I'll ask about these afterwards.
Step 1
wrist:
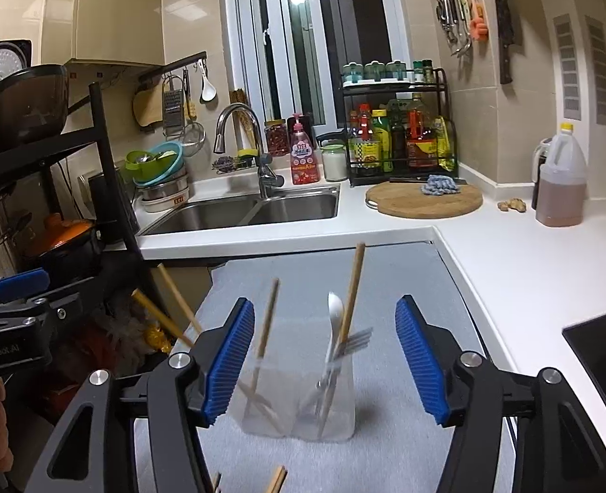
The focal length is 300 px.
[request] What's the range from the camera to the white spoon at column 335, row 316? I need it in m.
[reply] 0.236 m
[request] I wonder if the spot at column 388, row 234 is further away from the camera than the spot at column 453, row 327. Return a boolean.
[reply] True
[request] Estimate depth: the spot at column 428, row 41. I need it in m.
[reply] 0.879 m
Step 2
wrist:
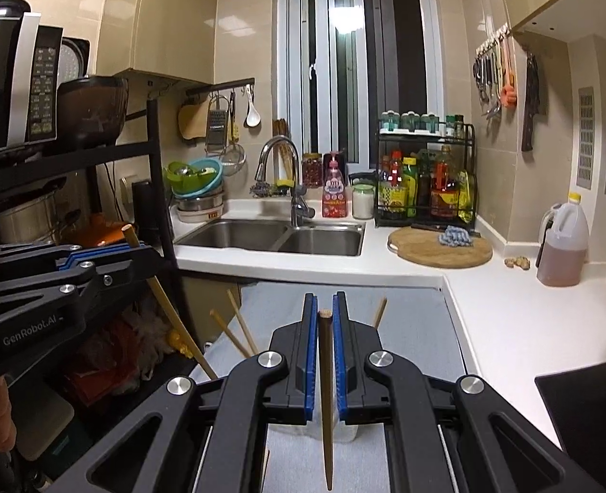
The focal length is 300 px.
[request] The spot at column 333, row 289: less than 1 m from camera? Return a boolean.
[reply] True
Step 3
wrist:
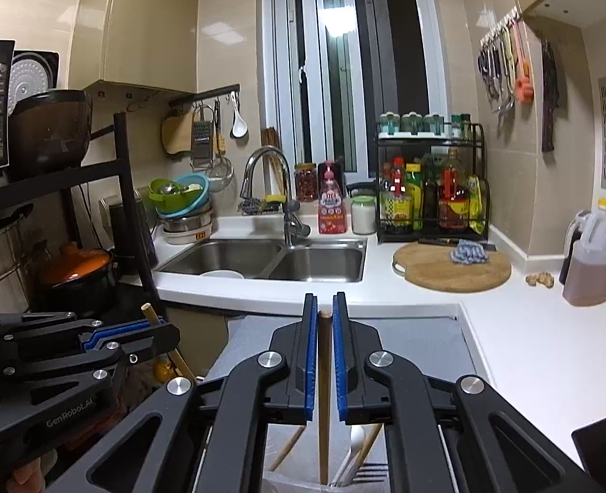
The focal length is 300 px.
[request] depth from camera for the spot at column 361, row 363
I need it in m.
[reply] 0.082 m
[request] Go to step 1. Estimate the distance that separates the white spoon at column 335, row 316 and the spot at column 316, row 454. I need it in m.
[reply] 0.184 m
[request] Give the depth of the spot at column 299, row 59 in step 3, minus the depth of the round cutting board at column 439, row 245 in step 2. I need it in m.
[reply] 0.279 m
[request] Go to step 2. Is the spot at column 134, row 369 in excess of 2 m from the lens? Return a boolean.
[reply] False
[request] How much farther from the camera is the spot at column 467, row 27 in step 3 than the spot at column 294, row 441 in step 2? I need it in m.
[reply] 0.422 m
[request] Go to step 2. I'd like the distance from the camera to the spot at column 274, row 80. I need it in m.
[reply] 1.207 m
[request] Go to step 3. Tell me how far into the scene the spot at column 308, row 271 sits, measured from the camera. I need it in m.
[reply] 1.085 m
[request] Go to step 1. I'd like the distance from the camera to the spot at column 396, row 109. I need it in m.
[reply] 0.978 m
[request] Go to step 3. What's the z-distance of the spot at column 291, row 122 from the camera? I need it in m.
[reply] 1.237 m
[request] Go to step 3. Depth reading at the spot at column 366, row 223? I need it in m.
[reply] 1.091 m
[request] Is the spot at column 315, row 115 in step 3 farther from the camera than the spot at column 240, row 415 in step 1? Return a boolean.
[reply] True
